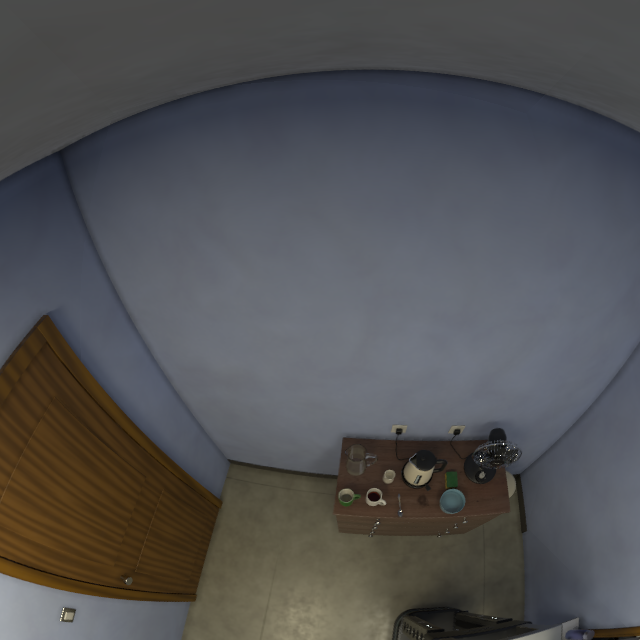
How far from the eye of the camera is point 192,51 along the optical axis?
0.193 meters

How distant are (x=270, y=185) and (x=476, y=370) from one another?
1.097 metres

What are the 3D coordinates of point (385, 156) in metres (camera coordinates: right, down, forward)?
(0.172, -0.430, 0.712)

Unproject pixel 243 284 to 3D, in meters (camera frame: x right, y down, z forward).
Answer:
(-0.276, -0.128, 1.076)

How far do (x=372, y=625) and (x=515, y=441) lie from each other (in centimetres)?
165.1

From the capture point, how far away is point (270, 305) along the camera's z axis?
1.125 metres

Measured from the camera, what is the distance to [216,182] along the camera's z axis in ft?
2.697

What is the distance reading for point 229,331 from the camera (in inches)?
49.55

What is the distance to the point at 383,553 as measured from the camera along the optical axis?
5.879 feet

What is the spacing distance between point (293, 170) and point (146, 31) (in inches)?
27.93

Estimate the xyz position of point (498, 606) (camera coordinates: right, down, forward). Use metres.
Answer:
(1.329, 2.133, 1.265)

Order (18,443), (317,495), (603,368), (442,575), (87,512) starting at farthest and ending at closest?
(317,495) → (442,575) → (603,368) → (87,512) → (18,443)

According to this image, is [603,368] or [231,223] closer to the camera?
[231,223]

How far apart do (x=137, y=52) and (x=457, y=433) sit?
6.103ft

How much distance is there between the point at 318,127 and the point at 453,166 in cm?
37.2

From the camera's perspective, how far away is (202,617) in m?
1.395

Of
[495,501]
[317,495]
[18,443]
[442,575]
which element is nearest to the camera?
[18,443]

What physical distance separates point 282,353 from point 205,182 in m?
0.762

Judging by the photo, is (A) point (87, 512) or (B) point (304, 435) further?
(B) point (304, 435)

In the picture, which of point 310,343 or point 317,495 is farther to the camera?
point 317,495

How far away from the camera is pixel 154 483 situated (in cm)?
137.8

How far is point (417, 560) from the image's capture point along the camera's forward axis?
1709mm

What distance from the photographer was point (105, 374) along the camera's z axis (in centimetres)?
113.8
